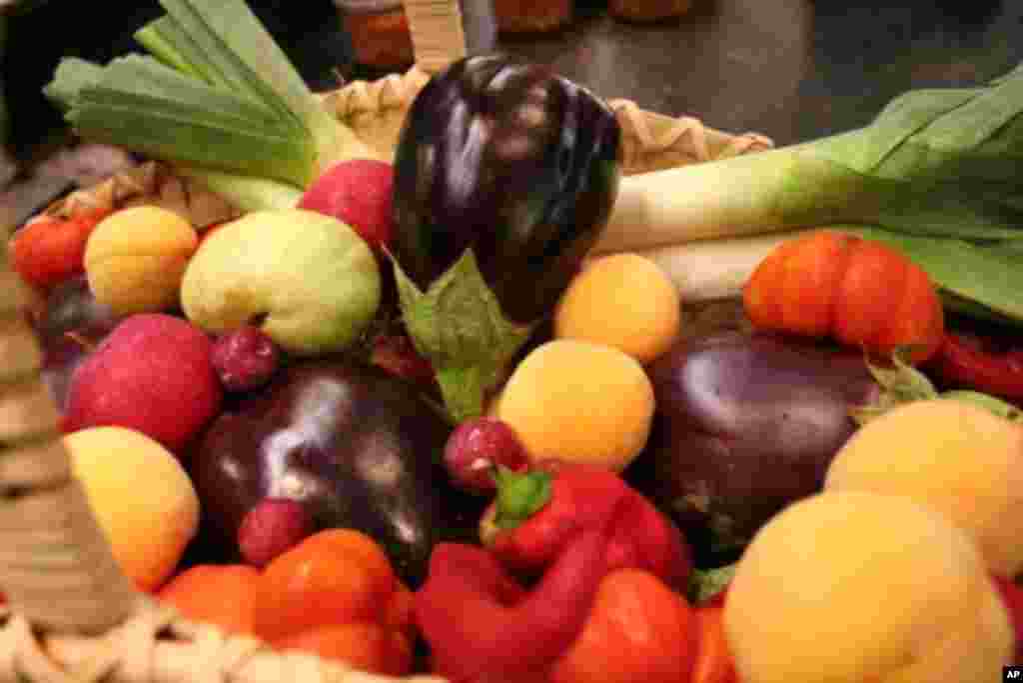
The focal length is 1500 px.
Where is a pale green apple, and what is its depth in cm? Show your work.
Location: (286, 281)
Edge pixels: (185, 272), (380, 287)
Size in the image = √((380 − 185)² + (287 − 272)²) = 196 px
True size ≈ 7.0 cm
Depth = focal length × true size ÷ size in the image = 1500 × 7.0 ÷ 196 = 53.6 cm
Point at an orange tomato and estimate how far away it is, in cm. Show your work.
Location: (847, 294)
Edge pixels: (751, 275), (943, 314)
Size in the image = √((943 − 751)² + (314 − 275)²) = 196 px
True size ≈ 6.7 cm
Depth = focal length × true size ÷ size in the image = 1500 × 6.7 ÷ 196 = 51.3 cm
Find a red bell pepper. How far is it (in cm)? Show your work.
Location: (578, 510)
Edge pixels: (493, 504), (688, 547)
Size in the image = √((688 − 493)² + (547 − 504)²) = 200 px
True size ≈ 6.0 cm
Depth = focal length × true size ÷ size in the image = 1500 × 6.0 ÷ 200 = 45.0 cm
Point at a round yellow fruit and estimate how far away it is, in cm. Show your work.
Location: (137, 499)
Edge pixels: (98, 427), (172, 570)
Size in the image = √((172 − 98)² + (570 − 427)²) = 161 px
True size ≈ 5.0 cm
Depth = focal length × true size ÷ size in the image = 1500 × 5.0 ÷ 161 = 46.6 cm
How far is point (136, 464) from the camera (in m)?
0.471
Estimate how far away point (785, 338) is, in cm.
51.8
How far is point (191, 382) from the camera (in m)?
0.515
